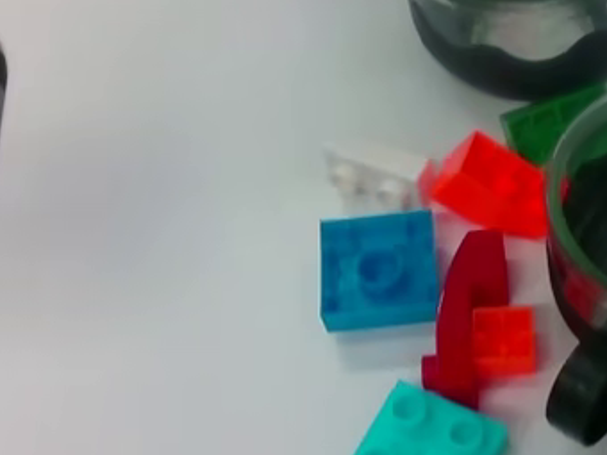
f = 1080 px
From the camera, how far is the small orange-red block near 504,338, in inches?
About 10.9 in
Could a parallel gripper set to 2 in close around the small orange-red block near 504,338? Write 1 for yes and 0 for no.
1
